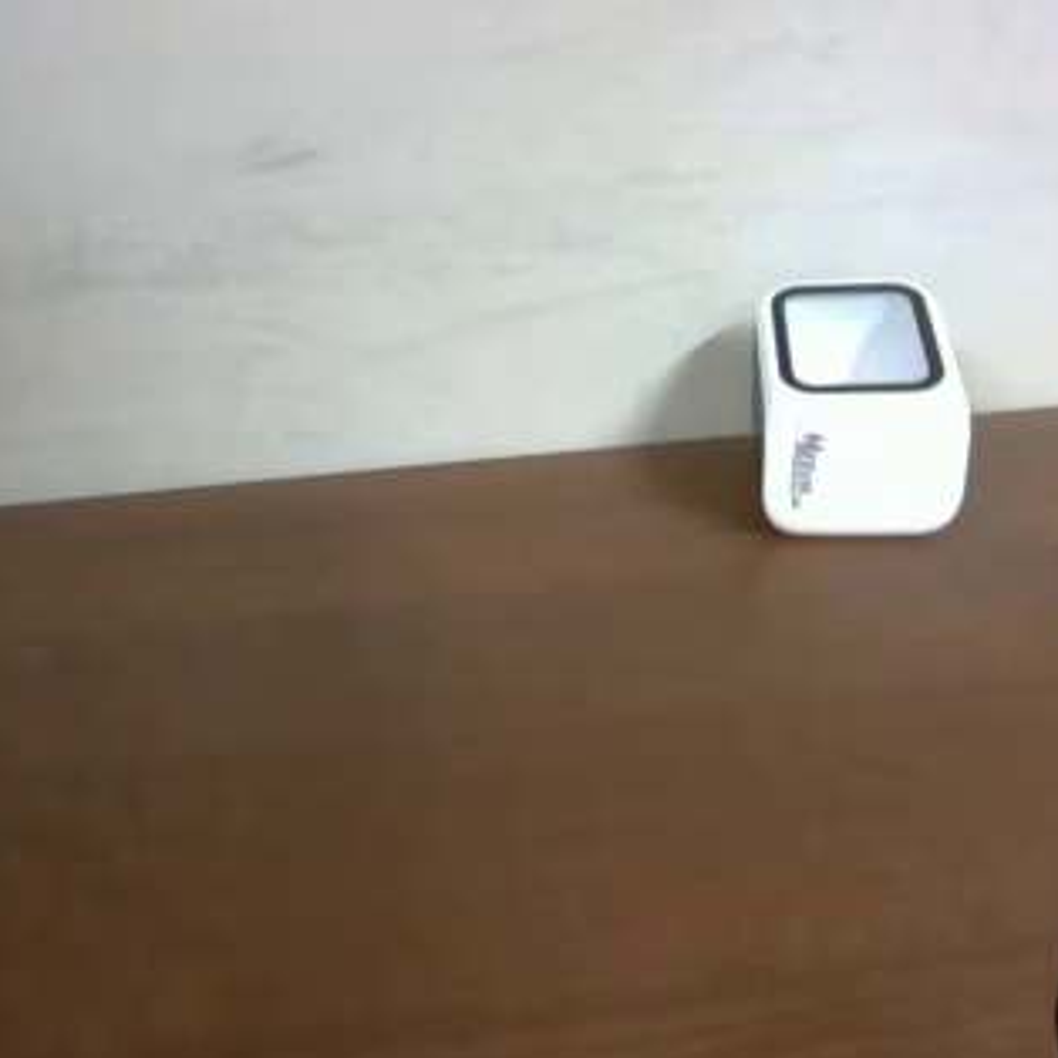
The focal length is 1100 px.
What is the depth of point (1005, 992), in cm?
29.1
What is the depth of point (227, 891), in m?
0.345
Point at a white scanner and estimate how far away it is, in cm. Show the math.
Location: (860, 412)
Opposite edges: (756, 407), (968, 407)
Size in the image = 968 - 756 = 212 px
Real size ≈ 9.3 cm
Distance from the camera = focal length · real size / size in the image = 1100 · 9.3 / 212 = 48.3 cm
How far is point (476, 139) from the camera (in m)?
0.551
